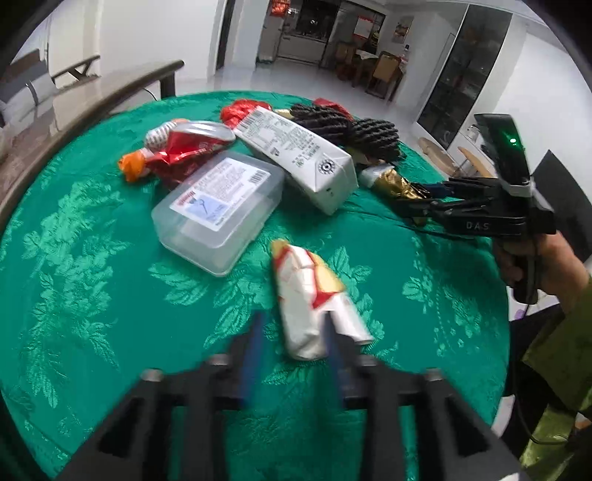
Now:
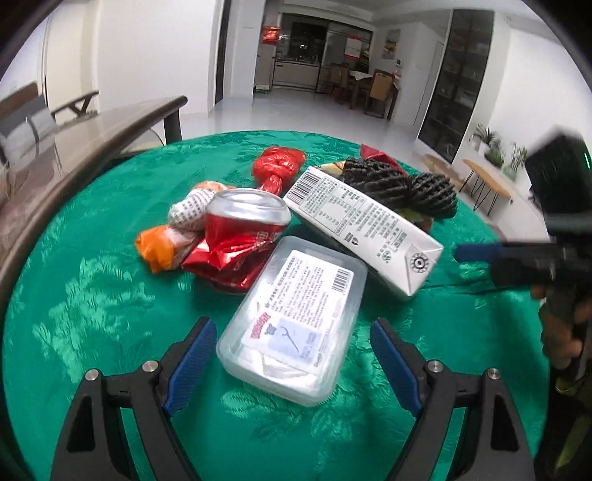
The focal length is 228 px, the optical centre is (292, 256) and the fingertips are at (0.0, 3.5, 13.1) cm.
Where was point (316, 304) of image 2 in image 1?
[231, 188]
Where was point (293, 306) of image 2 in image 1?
[213, 189]
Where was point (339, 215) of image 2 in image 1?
[269, 136]
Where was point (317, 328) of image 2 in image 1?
[226, 202]
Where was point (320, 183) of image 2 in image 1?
[261, 116]
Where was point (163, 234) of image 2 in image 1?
[139, 151]
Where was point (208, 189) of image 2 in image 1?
[177, 121]
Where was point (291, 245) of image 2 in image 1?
[226, 155]
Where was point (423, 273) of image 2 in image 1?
[329, 175]
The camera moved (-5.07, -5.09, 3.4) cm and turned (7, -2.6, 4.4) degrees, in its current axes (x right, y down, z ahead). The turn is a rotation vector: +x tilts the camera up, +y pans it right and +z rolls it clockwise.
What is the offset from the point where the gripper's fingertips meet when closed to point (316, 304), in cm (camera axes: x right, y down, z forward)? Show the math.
In image 1: (231, 188)
Lens distortion: small
Corrected for the turn = (231, 188) rotated by (-7, 2.6, -4.4) degrees = (240, 222)
Shift in y = 222 − 304 = -82 px
Pixels from centre = 222 − 256 = -34 px
Depth = (focal length × move down − pixels from centre × move ahead) ÷ shift = (228 × (-5.09) − (-34) × 3.4) ÷ (-82) = (-1160.52 − (-115.6)) ÷ (-82) = -1044.92 ÷ (-82) = 12.7 cm
Right of the camera = (x − centre x) × depth ÷ focal length = (316 − 292) × 12.7 ÷ 228 = 1.3 cm
Down from the camera = (y − centre y) × depth ÷ focal length = (304 − 256) × 12.7 ÷ 228 = 2.7 cm
From the fingertips = (right, down, depth) − fingertips = (1.3, 2.7, 12.7) − (0.0, 3.5, 13.1) = (1.3, -0.8, -0.4) cm
Between the fingers? yes
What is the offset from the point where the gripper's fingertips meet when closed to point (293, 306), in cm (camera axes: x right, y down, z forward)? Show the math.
In image 1: (213, 189)
Lens distortion: too large to triangulate
Depth by eye ≈ 11.8 cm
Right of the camera = (x − centre x) × depth ÷ focal length = (293 − 292) × 11.8 ÷ 228 = 0.1 cm
Down from the camera = (y − centre y) × depth ÷ focal length = (306 − 256) × 11.8 ÷ 228 = 2.6 cm
From the fingertips = (right, down, depth) − fingertips = (0.1, 2.6, 11.8) − (0.0, 3.5, 13.1) = (0.1, -0.9, -1.3) cm
Between the fingers? maybe
